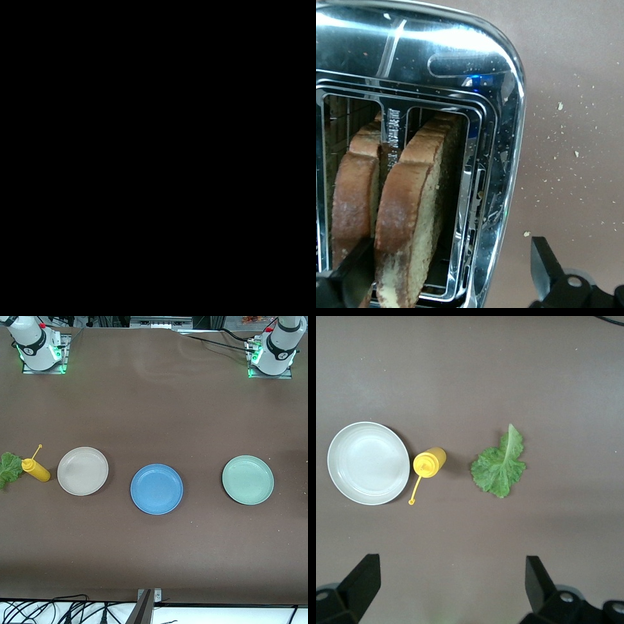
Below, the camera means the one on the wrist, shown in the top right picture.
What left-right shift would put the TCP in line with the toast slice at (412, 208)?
Left: 1.8 centimeters.
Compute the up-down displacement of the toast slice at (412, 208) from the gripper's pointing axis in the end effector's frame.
Up: 3.2 centimeters.
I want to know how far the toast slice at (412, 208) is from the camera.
13.4 centimeters.
